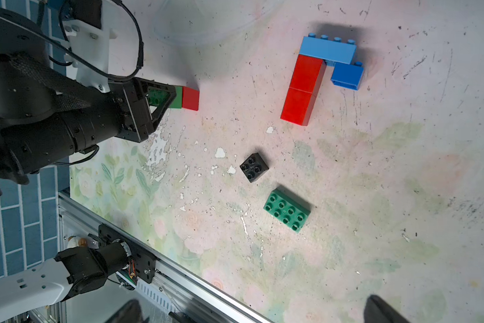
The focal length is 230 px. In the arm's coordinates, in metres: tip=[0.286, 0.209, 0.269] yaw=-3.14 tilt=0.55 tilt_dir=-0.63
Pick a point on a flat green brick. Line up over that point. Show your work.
Flat green brick: pixel (287, 209)
Spot straight below the gripper: (330, 189)
Error right in the image: about -0.058 m
Error up in the image: about -0.031 m
Image right, in the arm's axes = (cos(yaw), sin(yaw)) = (cos(-3.14), sin(-3.14)) = (-1.000, -0.002)
Image up, in the arm's axes = (-sin(yaw), cos(yaw)) = (0.002, -1.000)
Move = error right * image right + error up * image up = -0.058 * (-1.000, -0.002) + (-0.031) * (0.002, -1.000) = (0.058, 0.031) m
New position = tip + move = (0.286, 0.209) + (0.058, 0.031) = (0.344, 0.240) m
Length of the move = sqrt(0.058^2 + 0.031^2) = 0.066 m
Lined up to begin with (within 0.02 m)? 0.066 >= 0.02, so no
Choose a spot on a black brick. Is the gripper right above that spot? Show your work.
Black brick: pixel (254, 167)
Spot straight below the gripper: (330, 189)
Error right in the image: about -0.110 m
Error up in the image: about 0.026 m
Image right, in the arm's axes = (cos(yaw), sin(yaw)) = (cos(-3.14), sin(-3.14)) = (-1.000, -0.002)
Image up, in the arm's axes = (-sin(yaw), cos(yaw)) = (0.002, -1.000)
Move = error right * image right + error up * image up = -0.110 * (-1.000, -0.002) + 0.026 * (0.002, -1.000) = (0.110, -0.026) m
New position = tip + move = (0.286, 0.209) + (0.110, -0.026) = (0.396, 0.183) m
Length of the move = sqrt(0.110^2 + (-0.026)^2) = 0.113 m
Lined up (within 0.02 m)? 0.113 >= 0.02, so no
